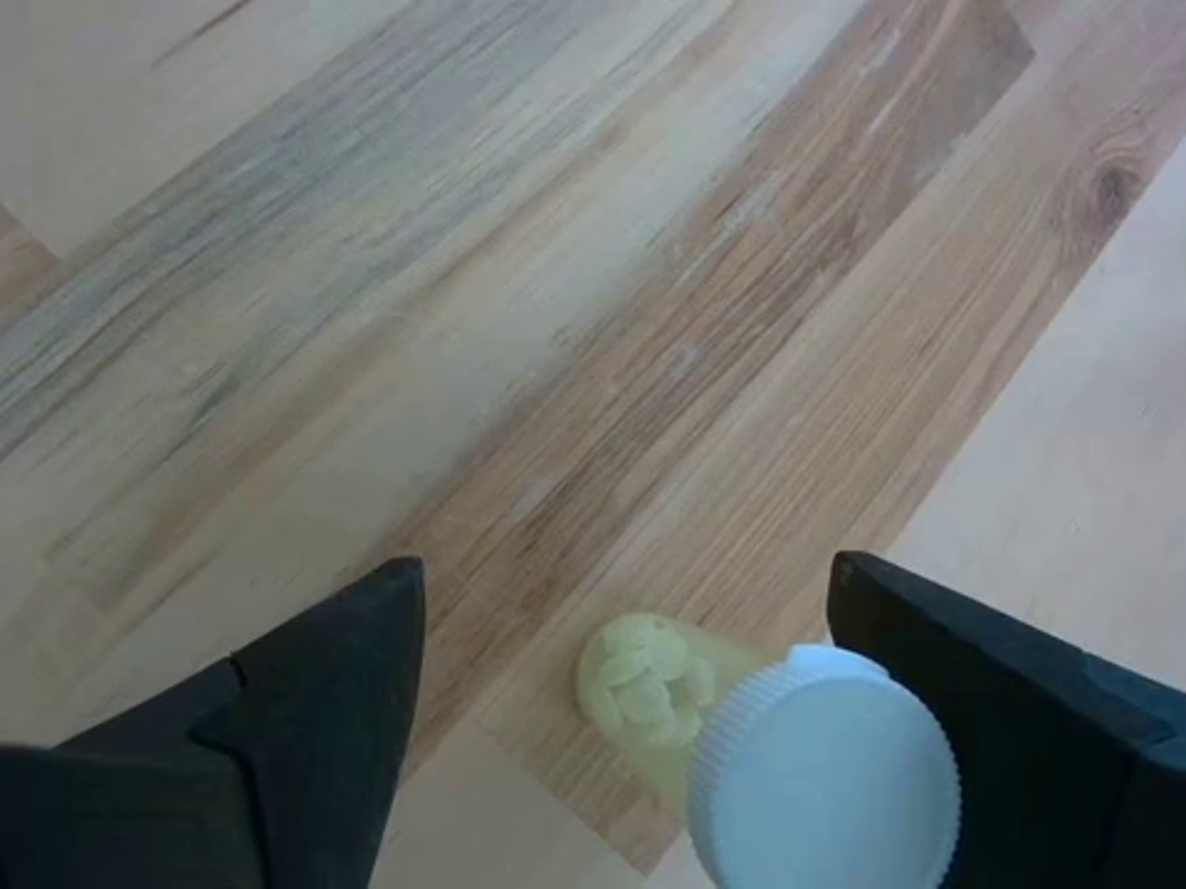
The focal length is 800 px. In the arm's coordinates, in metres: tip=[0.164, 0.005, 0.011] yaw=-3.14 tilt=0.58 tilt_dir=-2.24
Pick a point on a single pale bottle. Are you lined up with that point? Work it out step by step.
Single pale bottle: at (819, 779)
Where the gripper would land: (561, 580)
Gap right in the image ~ -0.002 m
Gap up in the image ~ -0.013 m
Image right, in the arm's axes = (cos(yaw), sin(yaw)) = (cos(-3.14), sin(-3.14)) = (-1.000, -0.002)
Image up, in the arm's axes = (-sin(yaw), cos(yaw)) = (0.002, -1.000)
Move = gap right * image right + gap up * image up = -0.002 * (-1.000, -0.002) + (-0.013) * (0.002, -1.000) = (0.002, 0.013) m
Goal = tip + move = (0.164, 0.005) + (0.002, 0.013) = (0.166, 0.018) m
Length of the move = sqrt(0.002**2 + 0.013**2) = 0.013 m
Lined up (within 0.02 m)? 0.013 < 0.02, so yes
